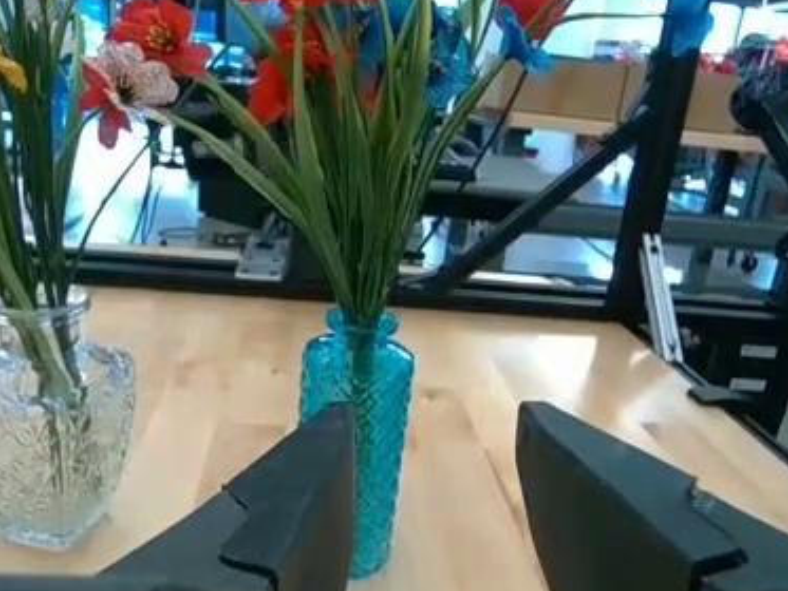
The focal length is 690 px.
### Could you tell me how far to the left or right the blue vase seen at (358, 364) is from the fingers, in mm? Tell me briefly.
Should be 19 mm to the left.

### Compute the distance along the gripper's forward axis from the finger tips to the blue vase seen at (358, 364). Report lengths in mm. Answer in a sentence.
It's 190 mm.

